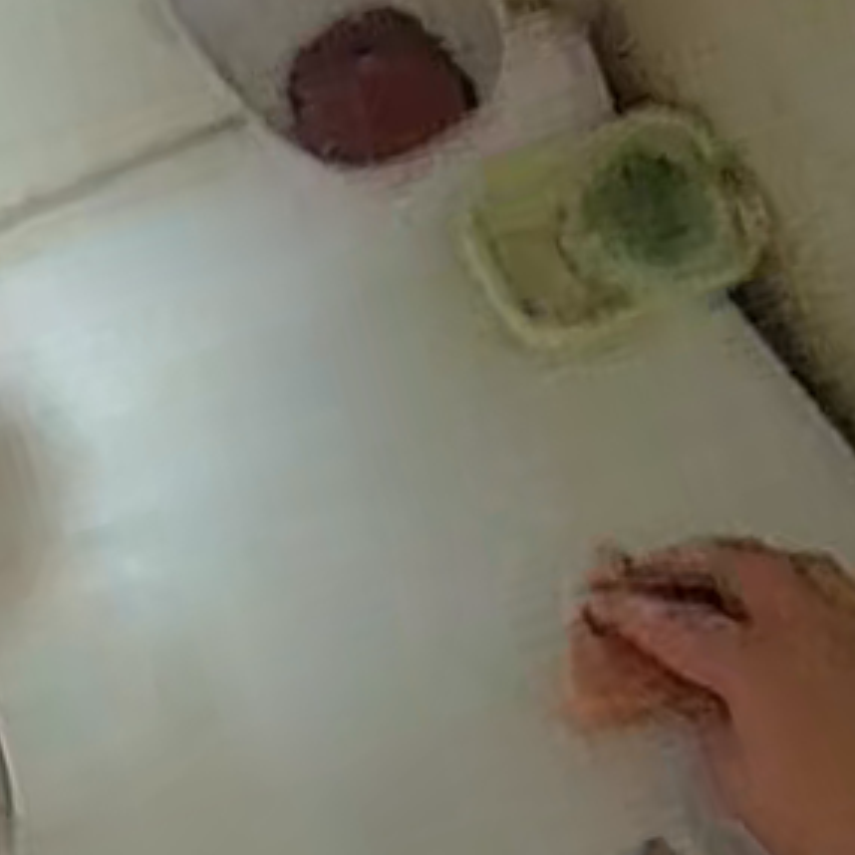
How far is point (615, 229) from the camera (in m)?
0.680
